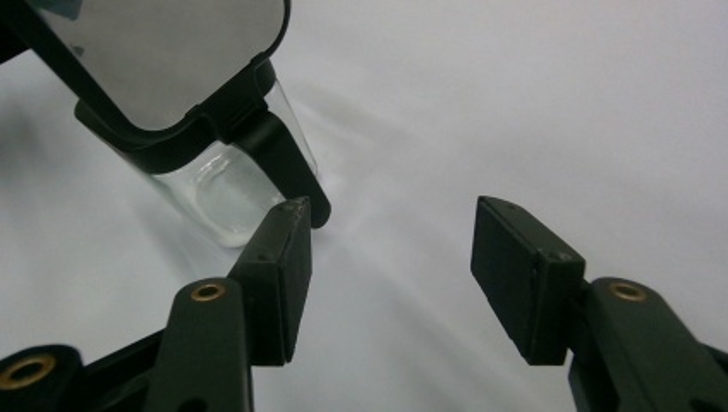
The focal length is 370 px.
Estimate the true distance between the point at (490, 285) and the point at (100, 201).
25.9 centimeters.
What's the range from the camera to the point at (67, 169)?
27.7 centimeters.
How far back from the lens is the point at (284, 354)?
7.3 centimeters.
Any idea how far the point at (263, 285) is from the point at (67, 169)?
29.3 centimeters.
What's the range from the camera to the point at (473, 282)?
16.2 centimeters.
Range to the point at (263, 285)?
7.0 centimeters.
